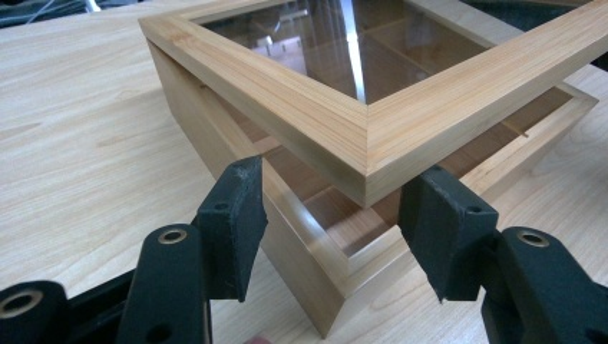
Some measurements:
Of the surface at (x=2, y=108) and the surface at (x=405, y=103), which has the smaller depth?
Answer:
the surface at (x=405, y=103)
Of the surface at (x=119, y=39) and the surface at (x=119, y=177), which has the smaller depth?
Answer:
the surface at (x=119, y=177)
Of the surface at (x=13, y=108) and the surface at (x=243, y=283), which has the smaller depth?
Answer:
the surface at (x=243, y=283)
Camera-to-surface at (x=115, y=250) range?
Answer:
20.1 cm
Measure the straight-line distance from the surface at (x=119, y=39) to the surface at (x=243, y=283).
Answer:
39.1 cm
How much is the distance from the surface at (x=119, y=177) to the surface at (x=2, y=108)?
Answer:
15.0 cm
